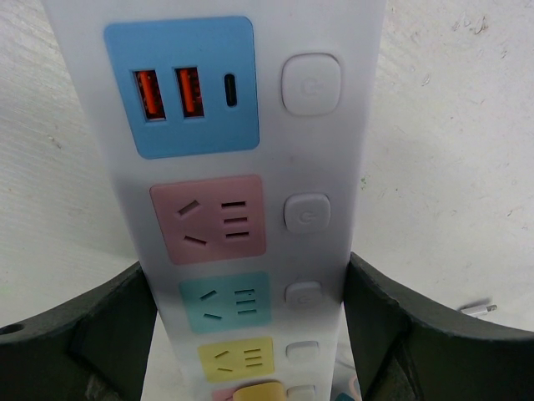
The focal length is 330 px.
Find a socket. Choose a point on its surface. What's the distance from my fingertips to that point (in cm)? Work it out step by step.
Where the fingertips would meet: at (254, 257), depth ≈ 14.8 cm
Socket: at (212, 220), depth ≈ 10.3 cm
Ahead = object depth − fingertip depth = 10.3 − 14.8 = -4.5 cm
Right of the fingertips ≈ -1.1 cm
Down from the fingertips ≈ -1.9 cm
Total distance = √(ahead² + right² + down²) = √((-4.5)² + (-1.1)² + (-1.9)²) = 5.0 cm
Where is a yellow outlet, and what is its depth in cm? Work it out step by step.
Pixel: (229, 361)
Opposite edges: (202, 364), (273, 354)
Size in the image = √((273 − 202)² + (364 − 354)²) = 72 px
Real size ≈ 3.3 cm
Depth = focal length × real size ÷ size in the image = 330 × 3.3 ÷ 72 = 15.1 cm
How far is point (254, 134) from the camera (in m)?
0.089
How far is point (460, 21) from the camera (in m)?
0.108
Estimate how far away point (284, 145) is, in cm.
9.3
